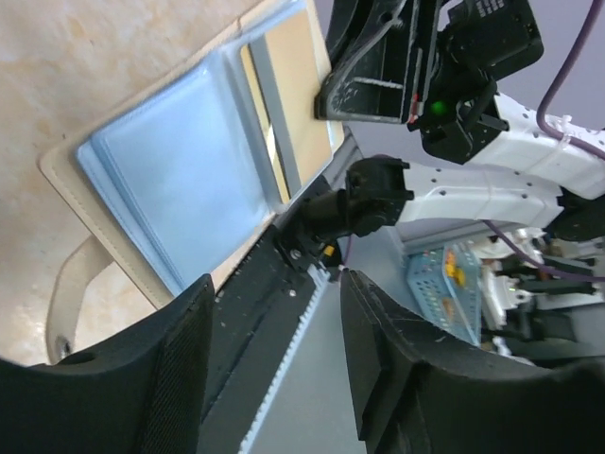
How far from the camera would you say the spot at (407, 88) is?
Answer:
27.5 centimeters
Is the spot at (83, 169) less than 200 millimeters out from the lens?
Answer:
yes
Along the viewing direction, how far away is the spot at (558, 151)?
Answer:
42.5 centimeters
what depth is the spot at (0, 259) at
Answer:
26.1 centimeters
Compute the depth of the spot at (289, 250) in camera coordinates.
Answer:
53.8 centimeters
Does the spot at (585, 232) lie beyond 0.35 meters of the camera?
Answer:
yes
